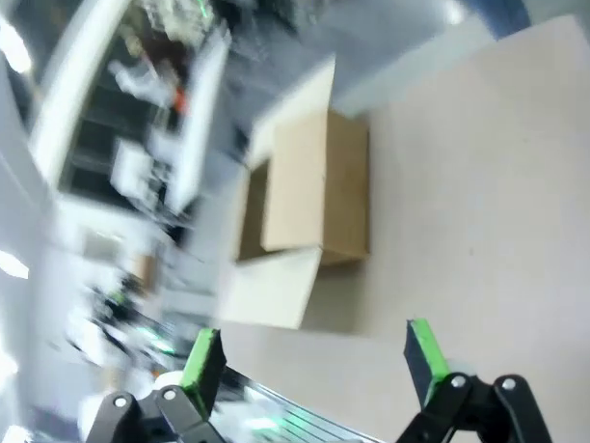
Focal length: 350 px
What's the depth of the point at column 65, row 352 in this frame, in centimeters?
Around 420.3 centimeters.
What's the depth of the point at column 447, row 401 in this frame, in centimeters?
Around 9.0 centimeters.
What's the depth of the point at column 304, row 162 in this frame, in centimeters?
Around 59.1 centimeters.
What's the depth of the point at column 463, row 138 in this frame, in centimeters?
Around 45.7 centimeters.
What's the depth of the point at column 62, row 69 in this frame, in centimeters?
Around 388.1 centimeters.
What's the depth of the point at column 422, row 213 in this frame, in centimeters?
Around 49.9 centimeters.
